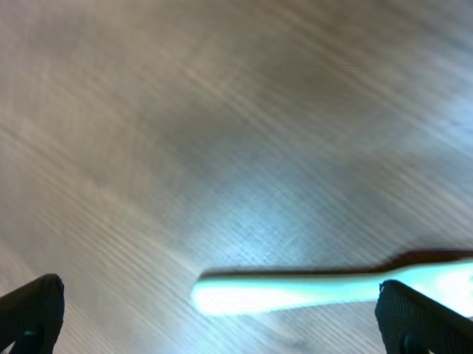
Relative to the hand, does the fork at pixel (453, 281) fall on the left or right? right
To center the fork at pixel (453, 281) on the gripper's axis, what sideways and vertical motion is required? 0.099 m right, 0.027 m down
